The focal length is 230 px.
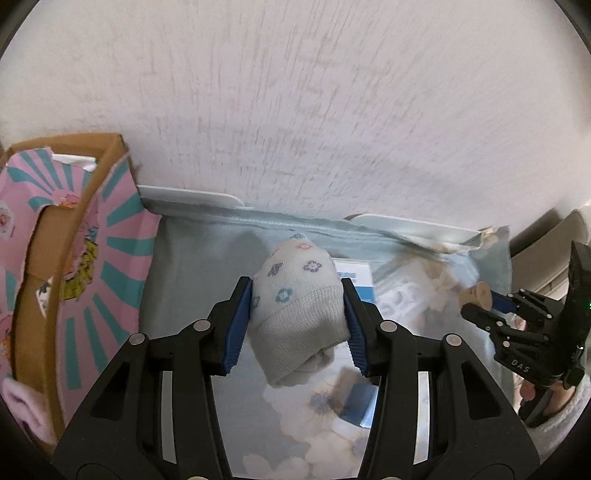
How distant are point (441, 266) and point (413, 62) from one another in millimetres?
294

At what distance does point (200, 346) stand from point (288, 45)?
0.14m

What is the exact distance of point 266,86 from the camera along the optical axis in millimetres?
107

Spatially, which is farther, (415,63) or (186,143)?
(186,143)

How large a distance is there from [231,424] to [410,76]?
0.28 metres

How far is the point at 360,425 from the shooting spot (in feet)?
0.52

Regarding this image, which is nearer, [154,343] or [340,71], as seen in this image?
[154,343]

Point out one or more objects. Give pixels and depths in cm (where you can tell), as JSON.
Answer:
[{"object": "rolled sock", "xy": [299, 318], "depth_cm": 9.6}, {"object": "pink-and-teal cardboard box", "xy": [92, 266]}]

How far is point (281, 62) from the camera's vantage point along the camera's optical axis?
9.5 cm

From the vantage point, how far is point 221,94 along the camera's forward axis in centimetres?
11.0

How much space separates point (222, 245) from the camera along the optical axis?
0.22 meters

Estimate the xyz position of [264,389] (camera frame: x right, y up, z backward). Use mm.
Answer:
(-27, -133, -165)

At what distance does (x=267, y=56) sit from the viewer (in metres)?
0.09

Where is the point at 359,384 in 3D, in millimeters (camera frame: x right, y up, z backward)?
(63, -145, -184)

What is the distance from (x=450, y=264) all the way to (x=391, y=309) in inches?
6.09

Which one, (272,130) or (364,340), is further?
(272,130)

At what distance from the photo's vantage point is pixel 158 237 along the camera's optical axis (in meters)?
0.21

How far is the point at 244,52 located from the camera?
0.09 m
